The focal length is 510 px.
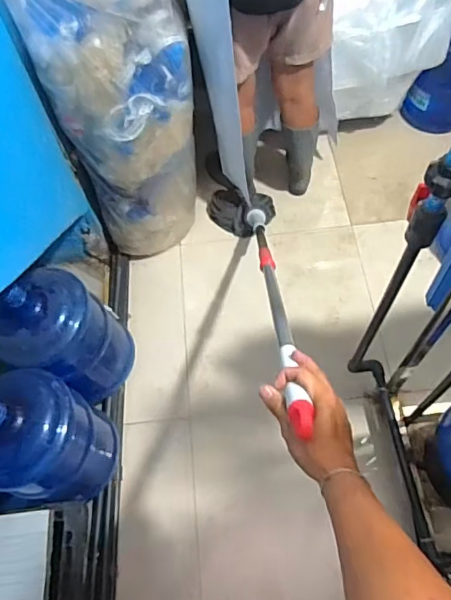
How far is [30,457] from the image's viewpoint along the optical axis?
1.04 m

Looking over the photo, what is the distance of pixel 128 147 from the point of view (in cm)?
123.1

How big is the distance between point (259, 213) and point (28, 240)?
2.639ft

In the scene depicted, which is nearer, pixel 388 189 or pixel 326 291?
pixel 326 291

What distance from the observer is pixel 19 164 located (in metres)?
1.02

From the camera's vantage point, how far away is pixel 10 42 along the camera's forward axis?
1.03m

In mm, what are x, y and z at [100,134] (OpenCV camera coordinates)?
(-303, -403, 1220)

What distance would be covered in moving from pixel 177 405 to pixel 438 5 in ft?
4.45

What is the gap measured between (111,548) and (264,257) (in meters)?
0.82

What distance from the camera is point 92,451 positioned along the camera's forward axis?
120.2cm

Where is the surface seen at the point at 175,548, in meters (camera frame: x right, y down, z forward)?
(-0.124, 0.619, 1.283)

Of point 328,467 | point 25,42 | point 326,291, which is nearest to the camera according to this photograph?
point 328,467

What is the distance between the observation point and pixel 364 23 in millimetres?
1415

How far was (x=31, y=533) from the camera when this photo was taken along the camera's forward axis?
1446 millimetres

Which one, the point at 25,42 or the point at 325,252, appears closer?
the point at 25,42

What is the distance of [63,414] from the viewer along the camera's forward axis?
1.08 m

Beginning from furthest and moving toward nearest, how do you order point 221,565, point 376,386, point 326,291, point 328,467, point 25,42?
point 326,291, point 376,386, point 221,565, point 25,42, point 328,467

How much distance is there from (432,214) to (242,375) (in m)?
0.86

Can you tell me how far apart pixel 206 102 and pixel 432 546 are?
125.7 cm

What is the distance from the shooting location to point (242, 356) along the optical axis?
1516mm

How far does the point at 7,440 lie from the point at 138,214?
0.69m

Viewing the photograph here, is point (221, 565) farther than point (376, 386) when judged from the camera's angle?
No

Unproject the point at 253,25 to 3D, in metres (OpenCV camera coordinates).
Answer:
(0.064, -0.612, 1.105)
